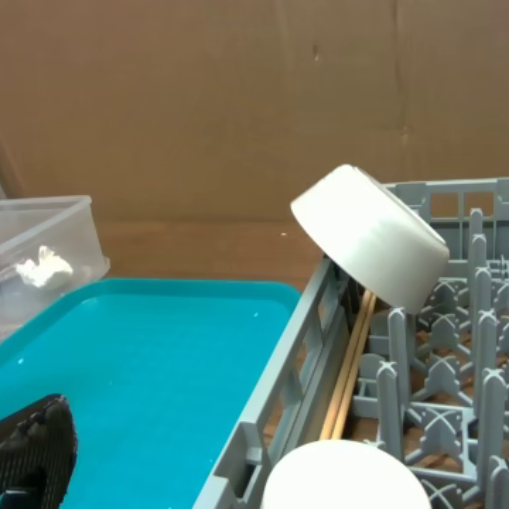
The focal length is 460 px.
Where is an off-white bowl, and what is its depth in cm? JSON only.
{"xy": [369, 233], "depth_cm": 27.3}
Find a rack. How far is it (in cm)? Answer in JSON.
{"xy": [267, 410], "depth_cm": 22.6}
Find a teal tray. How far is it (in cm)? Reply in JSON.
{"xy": [112, 368], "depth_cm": 43.0}
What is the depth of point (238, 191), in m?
0.700
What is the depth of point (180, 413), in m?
0.362
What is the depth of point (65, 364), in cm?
44.6
